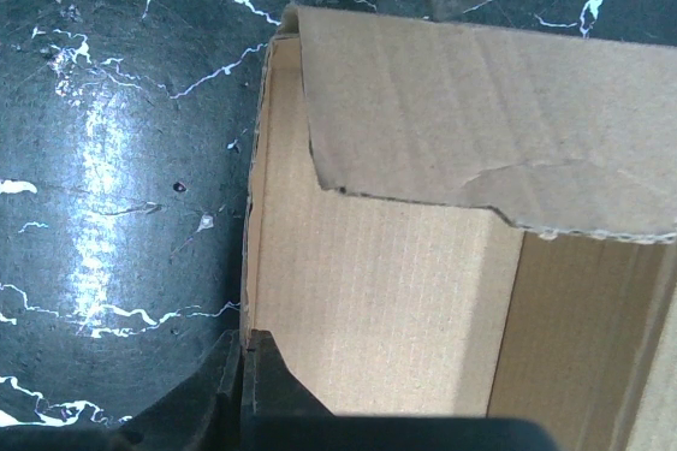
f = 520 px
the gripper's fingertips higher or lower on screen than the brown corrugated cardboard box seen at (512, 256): Lower.
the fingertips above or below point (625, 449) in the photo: Above.
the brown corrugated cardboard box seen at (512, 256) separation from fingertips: 9 centimetres.
